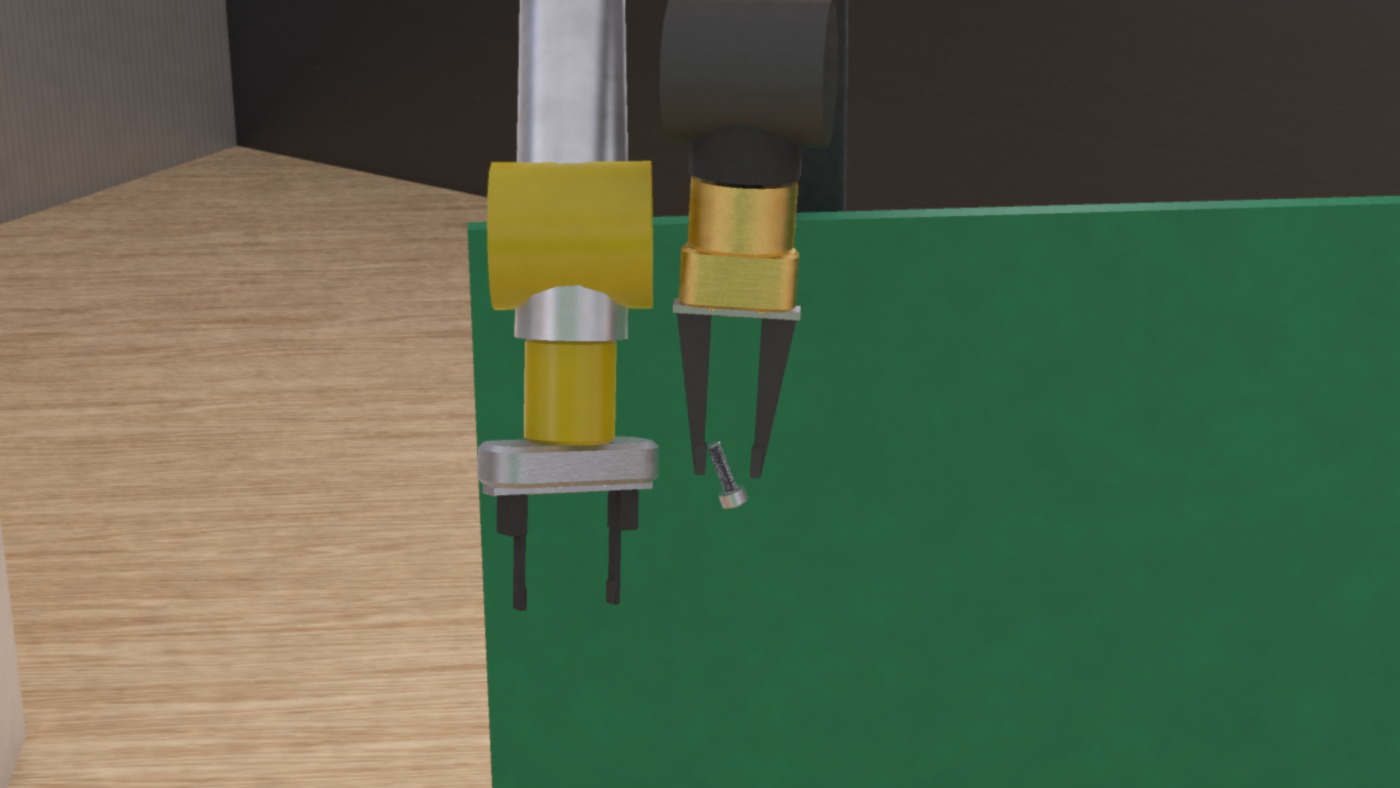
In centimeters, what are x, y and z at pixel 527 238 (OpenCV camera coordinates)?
(-11.5, -10.4, 170.7)

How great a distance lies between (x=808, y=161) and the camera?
209.2 cm

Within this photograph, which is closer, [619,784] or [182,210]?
[619,784]

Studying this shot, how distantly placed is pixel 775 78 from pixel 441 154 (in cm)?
500.8

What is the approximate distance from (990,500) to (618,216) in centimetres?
54.3

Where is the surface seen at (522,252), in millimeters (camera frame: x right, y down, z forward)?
(-118, -94, 1708)

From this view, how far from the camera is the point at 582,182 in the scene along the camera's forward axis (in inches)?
67.70

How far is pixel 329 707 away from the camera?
4031 mm

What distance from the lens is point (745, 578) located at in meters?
2.125

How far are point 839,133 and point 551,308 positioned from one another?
18.15 inches

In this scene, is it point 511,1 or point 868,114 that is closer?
point 868,114

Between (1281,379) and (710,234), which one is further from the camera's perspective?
(1281,379)

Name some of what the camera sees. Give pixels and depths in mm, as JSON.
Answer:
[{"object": "bolt", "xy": [731, 490], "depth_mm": 1766}]

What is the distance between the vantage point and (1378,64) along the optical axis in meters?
5.085

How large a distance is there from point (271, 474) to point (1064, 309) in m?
3.057

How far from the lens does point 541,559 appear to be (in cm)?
210.6

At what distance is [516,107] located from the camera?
639.4cm

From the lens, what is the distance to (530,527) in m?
2.094
